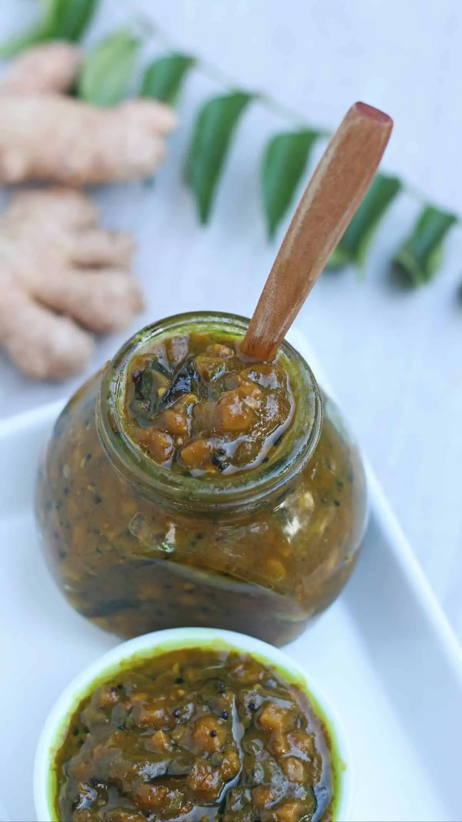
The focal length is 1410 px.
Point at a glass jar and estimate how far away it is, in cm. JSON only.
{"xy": [199, 522], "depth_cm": 33.6}
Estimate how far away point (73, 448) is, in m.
0.359
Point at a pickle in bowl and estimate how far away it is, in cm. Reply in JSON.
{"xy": [192, 737], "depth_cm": 34.2}
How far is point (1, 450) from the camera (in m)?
0.400
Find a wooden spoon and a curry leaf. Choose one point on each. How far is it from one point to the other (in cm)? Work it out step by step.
Wooden spoon: at (319, 226), depth ~ 29.8 cm
Curry leaf: at (212, 146), depth ~ 51.5 cm
Gap in the image plane ~ 6.3 cm
Depth gap = 51.5 - 29.8 = 21.7 cm
Distance = sqrt(gap in the image plane**2 + depth gap**2) = sqrt(6.3**2 + 21.7**2) = 22.6 cm
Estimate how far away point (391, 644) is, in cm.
39.5
